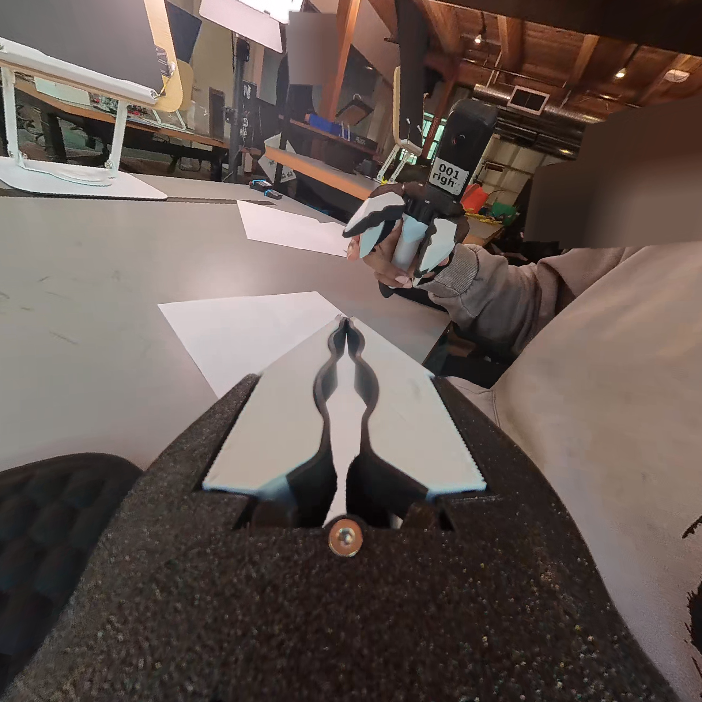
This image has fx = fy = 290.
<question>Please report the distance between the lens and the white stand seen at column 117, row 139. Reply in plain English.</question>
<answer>Along the camera's viewing axis, the white stand seen at column 117, row 139 is 54.7 cm out.</answer>
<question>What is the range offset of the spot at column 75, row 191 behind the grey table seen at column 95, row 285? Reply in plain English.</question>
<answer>Behind the grey table seen at column 95, row 285, at a greater camera distance, sits the spot at column 75, row 191, by 16.7 cm.</answer>
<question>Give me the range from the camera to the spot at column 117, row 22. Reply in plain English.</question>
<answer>The camera is separated from the spot at column 117, row 22 by 45.7 cm.</answer>
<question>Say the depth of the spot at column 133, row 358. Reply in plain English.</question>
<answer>From the lens, the spot at column 133, row 358 is about 24.4 cm away.</answer>
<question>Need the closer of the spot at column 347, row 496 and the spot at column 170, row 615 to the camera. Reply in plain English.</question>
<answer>Out of the spot at column 347, row 496 and the spot at column 170, row 615, closest to the camera is the spot at column 170, row 615.</answer>
